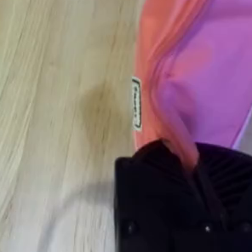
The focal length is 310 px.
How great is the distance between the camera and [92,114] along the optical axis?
0.939 ft

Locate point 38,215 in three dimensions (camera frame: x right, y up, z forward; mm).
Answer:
(-77, -78, 270)

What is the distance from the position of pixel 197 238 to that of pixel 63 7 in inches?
11.47

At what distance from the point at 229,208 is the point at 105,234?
15.4 cm

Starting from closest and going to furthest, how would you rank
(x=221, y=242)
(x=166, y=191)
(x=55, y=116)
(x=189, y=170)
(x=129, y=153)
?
(x=221, y=242), (x=166, y=191), (x=189, y=170), (x=129, y=153), (x=55, y=116)

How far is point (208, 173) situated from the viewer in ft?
0.48

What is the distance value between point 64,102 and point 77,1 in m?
0.11

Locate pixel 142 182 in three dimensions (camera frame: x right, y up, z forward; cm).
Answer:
(0.7, -2.4, 13.4)

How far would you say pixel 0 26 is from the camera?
33.8 cm

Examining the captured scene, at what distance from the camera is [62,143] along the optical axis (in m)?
0.28

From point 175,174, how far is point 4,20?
0.948ft

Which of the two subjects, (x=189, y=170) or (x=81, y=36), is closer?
(x=189, y=170)

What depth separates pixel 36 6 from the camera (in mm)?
335

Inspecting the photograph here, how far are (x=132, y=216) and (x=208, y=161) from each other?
5.5 cm

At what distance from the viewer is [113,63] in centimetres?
29.6

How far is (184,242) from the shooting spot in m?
0.10

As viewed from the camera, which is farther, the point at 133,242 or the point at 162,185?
the point at 162,185

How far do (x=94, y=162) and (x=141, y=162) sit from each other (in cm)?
13.0

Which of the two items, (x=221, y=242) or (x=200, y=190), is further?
(x=200, y=190)

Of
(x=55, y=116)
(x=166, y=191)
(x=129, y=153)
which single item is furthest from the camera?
(x=55, y=116)

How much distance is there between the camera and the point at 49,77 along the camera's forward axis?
12.07 inches

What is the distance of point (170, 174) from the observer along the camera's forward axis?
0.14m

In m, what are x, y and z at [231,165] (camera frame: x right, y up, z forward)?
(0.050, -0.019, 0.149)
